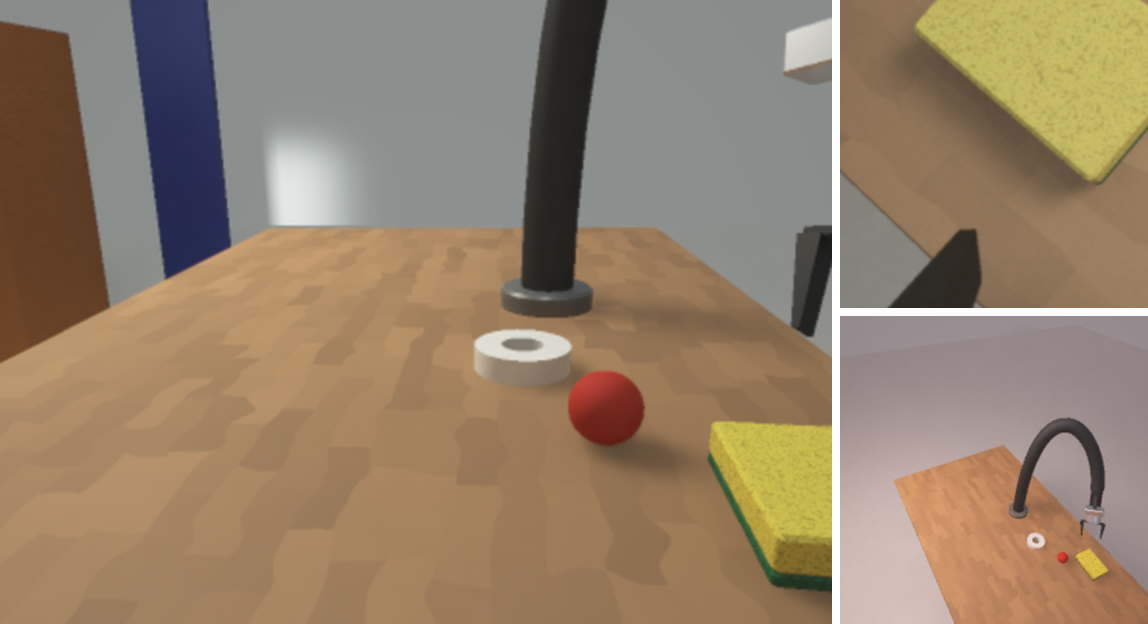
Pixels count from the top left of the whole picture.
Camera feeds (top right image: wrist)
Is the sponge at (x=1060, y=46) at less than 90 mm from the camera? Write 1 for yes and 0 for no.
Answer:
0
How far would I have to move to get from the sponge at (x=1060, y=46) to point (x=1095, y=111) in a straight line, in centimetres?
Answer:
roughly 3.1 cm
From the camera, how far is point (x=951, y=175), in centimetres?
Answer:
roughly 22.6 cm
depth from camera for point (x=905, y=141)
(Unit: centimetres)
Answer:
roughly 23.8 cm
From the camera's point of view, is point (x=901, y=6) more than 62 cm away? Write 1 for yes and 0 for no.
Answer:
0
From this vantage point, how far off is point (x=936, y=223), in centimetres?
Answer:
roughly 22.5 cm
